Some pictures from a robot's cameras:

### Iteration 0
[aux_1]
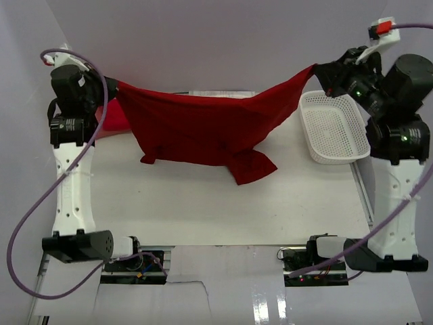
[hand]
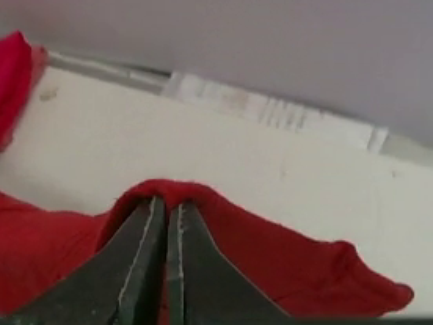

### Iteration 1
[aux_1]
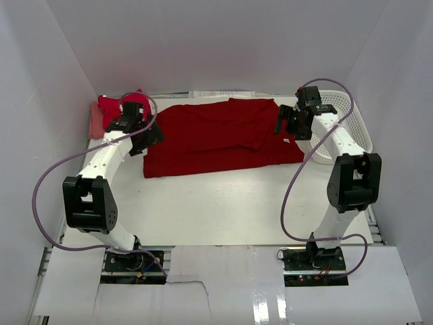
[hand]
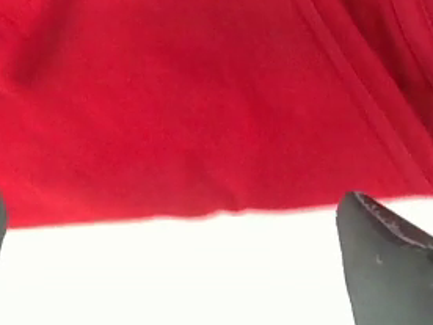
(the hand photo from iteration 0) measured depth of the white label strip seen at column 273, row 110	85.3 centimetres
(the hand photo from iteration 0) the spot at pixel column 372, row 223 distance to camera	71.8 centimetres
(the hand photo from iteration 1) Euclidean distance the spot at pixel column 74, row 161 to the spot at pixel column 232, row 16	9.7 centimetres
